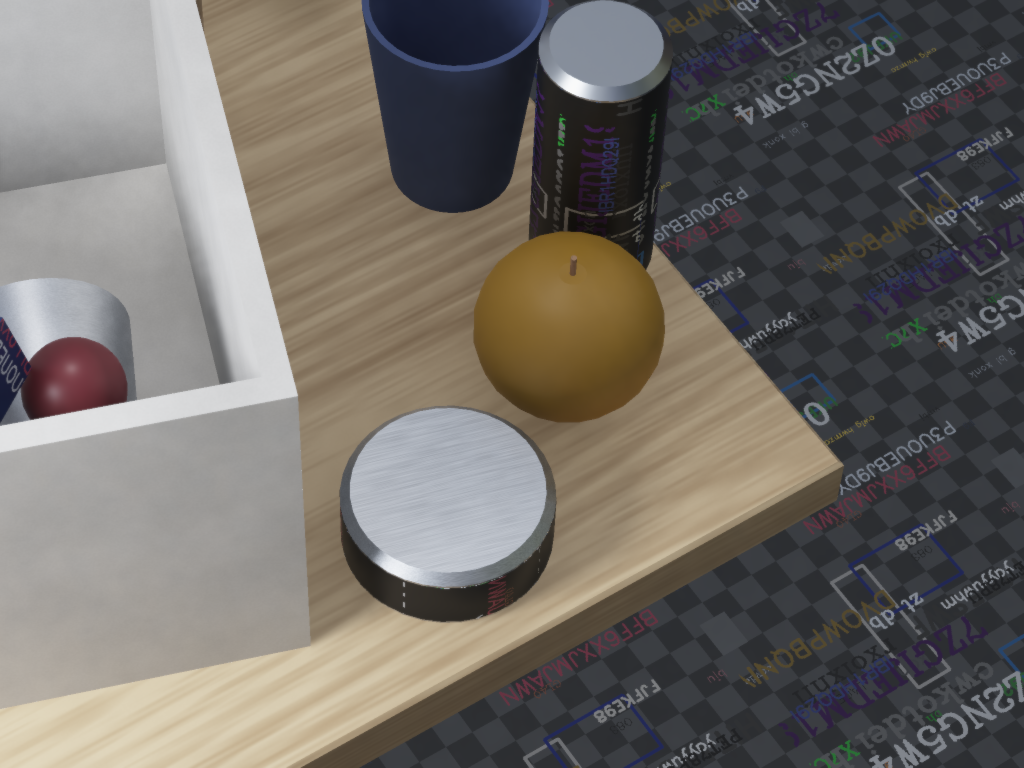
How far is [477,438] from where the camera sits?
1.215 m

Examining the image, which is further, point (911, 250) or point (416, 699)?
point (911, 250)

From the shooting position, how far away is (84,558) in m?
1.109

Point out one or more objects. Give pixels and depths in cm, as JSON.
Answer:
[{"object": "cup", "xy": [453, 107], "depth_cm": 125.5}]

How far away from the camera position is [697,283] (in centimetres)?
225.4

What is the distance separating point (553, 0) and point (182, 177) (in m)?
1.190

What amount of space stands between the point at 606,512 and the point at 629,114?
0.162m

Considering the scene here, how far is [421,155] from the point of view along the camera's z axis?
4.236 ft

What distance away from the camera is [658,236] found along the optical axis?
227.9 centimetres

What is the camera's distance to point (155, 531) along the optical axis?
3.629 ft

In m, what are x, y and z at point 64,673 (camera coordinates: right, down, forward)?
(-0.170, 0.110, 1.170)

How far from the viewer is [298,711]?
118.2 centimetres

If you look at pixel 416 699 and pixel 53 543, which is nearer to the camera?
pixel 53 543

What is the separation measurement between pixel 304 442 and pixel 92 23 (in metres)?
0.191

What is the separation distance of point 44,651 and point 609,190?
292 mm

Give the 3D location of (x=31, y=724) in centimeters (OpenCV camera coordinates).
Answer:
(-18.4, 13.0, 117.5)

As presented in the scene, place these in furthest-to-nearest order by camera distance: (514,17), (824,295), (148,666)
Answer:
(824,295) → (514,17) → (148,666)

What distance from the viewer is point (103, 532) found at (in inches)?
43.24
